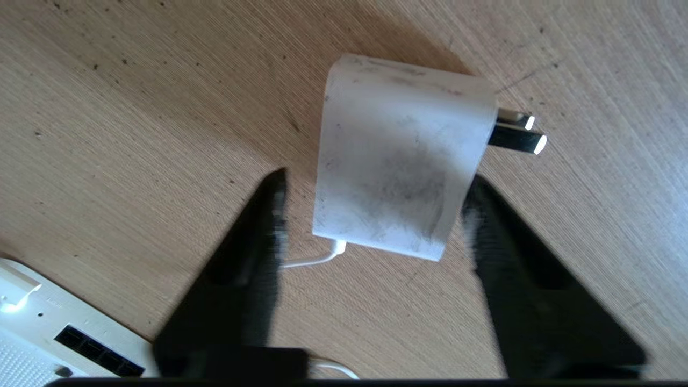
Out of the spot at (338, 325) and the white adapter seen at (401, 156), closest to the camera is the white adapter seen at (401, 156).
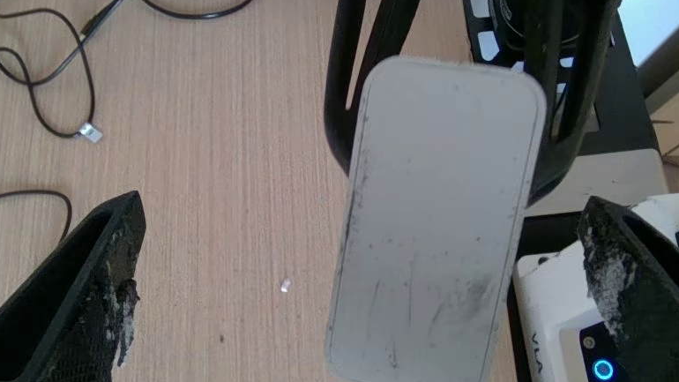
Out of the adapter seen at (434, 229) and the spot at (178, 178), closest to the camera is the adapter seen at (434, 229).
